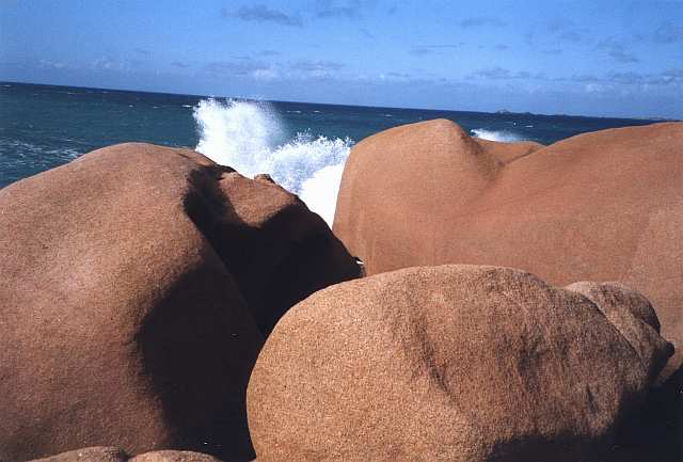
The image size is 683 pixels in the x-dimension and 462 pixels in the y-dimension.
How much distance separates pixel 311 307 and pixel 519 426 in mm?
761

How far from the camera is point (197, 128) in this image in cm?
2455

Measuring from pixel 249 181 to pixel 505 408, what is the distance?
198 centimetres

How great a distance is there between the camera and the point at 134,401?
291 centimetres

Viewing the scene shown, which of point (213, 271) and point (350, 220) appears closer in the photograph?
point (213, 271)

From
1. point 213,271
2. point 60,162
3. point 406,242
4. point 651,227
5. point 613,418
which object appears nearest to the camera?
point 613,418

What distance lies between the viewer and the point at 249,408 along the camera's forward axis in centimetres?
267

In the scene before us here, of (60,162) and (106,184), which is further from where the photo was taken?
(60,162)

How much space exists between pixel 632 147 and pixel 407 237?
1.40 meters

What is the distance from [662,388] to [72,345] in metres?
2.53

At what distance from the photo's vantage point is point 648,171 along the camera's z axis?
161 inches

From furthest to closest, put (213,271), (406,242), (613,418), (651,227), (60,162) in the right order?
(60,162)
(406,242)
(651,227)
(213,271)
(613,418)

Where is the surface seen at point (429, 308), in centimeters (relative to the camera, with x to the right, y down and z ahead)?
(29, 25, 247)

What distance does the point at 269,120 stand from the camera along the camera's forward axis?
1856 cm

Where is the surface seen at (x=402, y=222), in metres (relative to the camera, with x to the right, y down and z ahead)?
(0.39, -0.05, 4.79)

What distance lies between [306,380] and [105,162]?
64.7 inches

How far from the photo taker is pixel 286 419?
98.6 inches

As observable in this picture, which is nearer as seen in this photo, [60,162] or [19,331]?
[19,331]

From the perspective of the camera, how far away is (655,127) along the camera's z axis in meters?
4.39

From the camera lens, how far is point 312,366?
2.46m

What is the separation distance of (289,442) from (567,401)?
914mm

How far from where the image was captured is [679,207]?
152 inches

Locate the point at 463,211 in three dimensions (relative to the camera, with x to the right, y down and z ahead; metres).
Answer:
(0.73, -0.11, 4.55)
